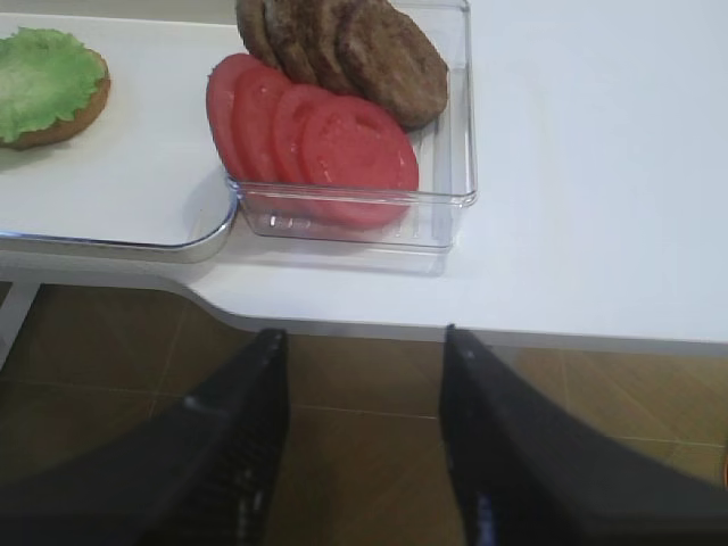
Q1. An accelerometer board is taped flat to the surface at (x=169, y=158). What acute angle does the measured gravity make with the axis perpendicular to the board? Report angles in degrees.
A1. 1°.

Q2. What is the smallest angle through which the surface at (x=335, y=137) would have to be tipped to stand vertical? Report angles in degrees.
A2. 58°.

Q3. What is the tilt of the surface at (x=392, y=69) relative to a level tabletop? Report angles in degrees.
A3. 36°.

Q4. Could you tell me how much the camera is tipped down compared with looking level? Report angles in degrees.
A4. 56°.

